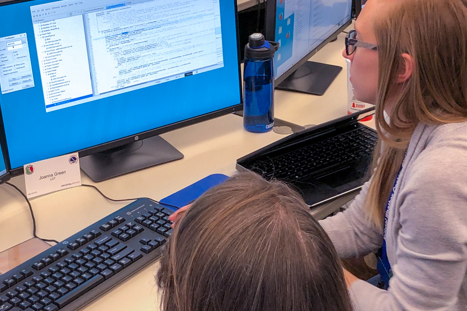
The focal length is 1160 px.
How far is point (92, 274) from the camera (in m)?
2.023
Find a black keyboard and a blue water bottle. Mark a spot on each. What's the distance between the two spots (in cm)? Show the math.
Black keyboard: at (74, 270), depth ≈ 202.9 cm
Blue water bottle: at (258, 85), depth ≈ 254.7 cm
Offset across the image ≈ 49.4 cm
Depth offset = 254.7 − 202.9 = 51.8 cm
Total distance = √(offset across the image² + depth offset²) = √(49.4² + 51.8²) = 71.6 cm
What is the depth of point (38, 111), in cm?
223.4
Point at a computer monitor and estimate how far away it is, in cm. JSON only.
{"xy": [115, 66], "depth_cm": 230.5}
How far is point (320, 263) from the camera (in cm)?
138.2
